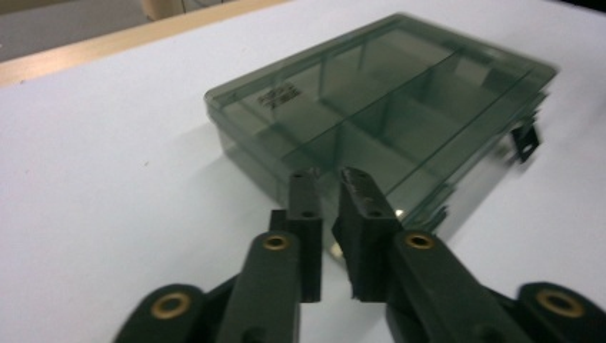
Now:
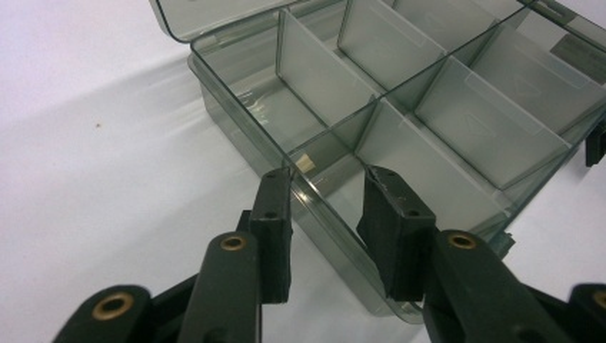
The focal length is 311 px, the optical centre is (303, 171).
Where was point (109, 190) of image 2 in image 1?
[155, 208]
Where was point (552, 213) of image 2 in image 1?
[500, 203]
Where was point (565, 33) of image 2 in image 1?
[490, 69]
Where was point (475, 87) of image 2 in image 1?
[415, 112]
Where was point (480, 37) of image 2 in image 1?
[419, 79]
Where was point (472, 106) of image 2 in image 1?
[417, 126]
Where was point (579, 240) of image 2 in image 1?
[524, 222]
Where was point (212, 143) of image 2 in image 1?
[228, 172]
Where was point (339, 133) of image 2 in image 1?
[316, 150]
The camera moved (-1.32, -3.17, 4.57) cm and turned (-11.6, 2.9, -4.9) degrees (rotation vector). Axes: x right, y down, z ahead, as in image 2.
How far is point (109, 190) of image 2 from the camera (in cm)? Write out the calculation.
Same point in image 1: (155, 208)
Lens distortion: small
Without the rotation = (155, 208) rotated by (11.6, -2.9, 4.9) degrees = (135, 131)
Parallax in y = 131 - 190 = -59 px
Pixels from centre = 131 - 171 = -40 px
Depth = (focal length × move down - pixels from centre × move ahead) / parallax = (311 × (-3.17) - (-40) × 4.57) / (-59) = (-985.87 - (-182.8)) / (-59) = -803.07 / (-59) = 13.6 cm
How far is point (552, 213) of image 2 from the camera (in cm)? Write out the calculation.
Same point in image 1: (500, 203)
Lens distortion: small
Without the rotation = (500, 203) rotated by (11.6, -2.9, 4.9) degrees = (477, 155)
Parallax in x = 477 - 552 = -75 px
Pixels from centre = 477 - 303 = 174 px
Depth = (focal length × move right - pixels from centre × move ahead) / parallax = (311 × (-1.32) - 174 × 4.57) / (-75) = (-410.52 - 795.18) / (-75) = -1205.7 / (-75) = 16.1 cm
